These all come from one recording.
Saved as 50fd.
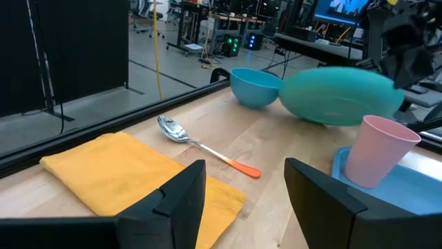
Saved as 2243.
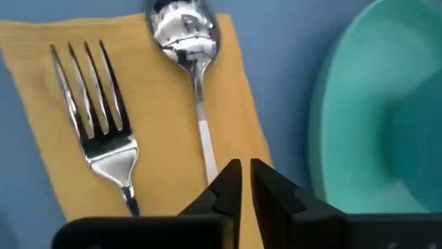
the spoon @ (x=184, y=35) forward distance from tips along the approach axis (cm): 4.5
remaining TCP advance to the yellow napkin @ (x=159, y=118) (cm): 2.7
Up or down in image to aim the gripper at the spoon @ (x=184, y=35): up
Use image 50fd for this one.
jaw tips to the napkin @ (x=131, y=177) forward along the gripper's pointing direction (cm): 15.2
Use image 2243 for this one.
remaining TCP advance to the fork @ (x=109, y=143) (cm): 1.0
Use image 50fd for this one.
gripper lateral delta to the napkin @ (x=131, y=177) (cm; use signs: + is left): 12.9
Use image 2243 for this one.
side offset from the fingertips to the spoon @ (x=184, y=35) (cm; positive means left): 3.3
